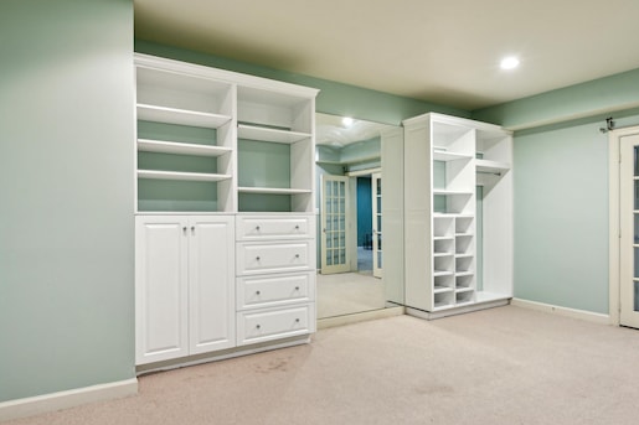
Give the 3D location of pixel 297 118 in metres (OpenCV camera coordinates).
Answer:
(-0.22, -0.89, 3.57)

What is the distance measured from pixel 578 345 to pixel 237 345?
9.89 feet

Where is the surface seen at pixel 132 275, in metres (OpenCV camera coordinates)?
(-1.23, 0.41, 2.38)

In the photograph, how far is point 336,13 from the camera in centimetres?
268

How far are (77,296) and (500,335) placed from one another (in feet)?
11.9

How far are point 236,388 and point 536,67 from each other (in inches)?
154

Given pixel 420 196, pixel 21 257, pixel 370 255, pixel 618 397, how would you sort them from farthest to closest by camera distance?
pixel 370 255
pixel 420 196
pixel 618 397
pixel 21 257

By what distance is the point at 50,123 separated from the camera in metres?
2.15

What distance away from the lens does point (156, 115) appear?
9.19ft

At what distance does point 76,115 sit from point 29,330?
4.25 ft

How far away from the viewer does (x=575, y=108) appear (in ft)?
14.0

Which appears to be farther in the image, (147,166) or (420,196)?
(420,196)

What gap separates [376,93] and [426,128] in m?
0.69

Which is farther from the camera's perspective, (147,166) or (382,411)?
(147,166)

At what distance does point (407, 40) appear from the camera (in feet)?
10.3

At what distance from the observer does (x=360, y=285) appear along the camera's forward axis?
6.25 m

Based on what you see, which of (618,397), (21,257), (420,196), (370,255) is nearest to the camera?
(21,257)

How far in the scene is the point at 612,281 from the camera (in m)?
4.19

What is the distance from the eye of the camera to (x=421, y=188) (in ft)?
14.2

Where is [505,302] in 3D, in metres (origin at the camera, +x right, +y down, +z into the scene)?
(2.37, 1.16, 5.00)

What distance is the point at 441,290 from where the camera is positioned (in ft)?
14.3

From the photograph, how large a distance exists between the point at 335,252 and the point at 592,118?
464cm

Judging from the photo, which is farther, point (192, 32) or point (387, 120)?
point (387, 120)
